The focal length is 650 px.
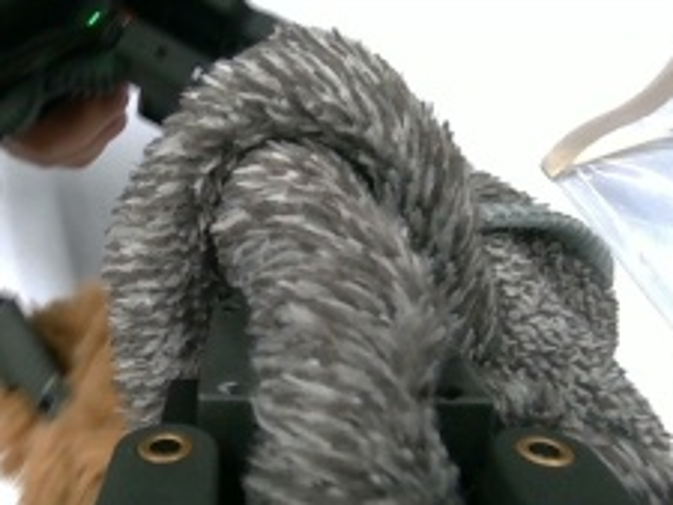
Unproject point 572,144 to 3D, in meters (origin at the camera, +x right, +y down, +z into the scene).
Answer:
(0.097, -0.045, 0.291)

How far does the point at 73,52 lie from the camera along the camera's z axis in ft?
0.54

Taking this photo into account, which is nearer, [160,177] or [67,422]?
[160,177]

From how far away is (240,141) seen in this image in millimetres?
89

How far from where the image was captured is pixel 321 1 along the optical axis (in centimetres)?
38.1

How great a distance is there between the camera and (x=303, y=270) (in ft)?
0.26

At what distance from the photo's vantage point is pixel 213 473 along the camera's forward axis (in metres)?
0.06

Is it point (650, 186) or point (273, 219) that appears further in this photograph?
point (650, 186)

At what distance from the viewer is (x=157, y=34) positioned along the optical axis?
172 mm

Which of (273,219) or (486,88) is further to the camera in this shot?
(486,88)

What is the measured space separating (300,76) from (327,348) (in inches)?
1.53

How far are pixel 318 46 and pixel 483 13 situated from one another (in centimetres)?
31.0

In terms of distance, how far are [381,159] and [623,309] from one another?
0.688 ft

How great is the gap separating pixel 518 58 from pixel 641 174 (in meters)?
0.09

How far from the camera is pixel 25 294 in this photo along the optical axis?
10.28 inches

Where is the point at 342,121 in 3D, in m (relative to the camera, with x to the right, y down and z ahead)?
(0.000, -0.018, 0.090)

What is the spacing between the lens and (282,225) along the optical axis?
3.30 inches
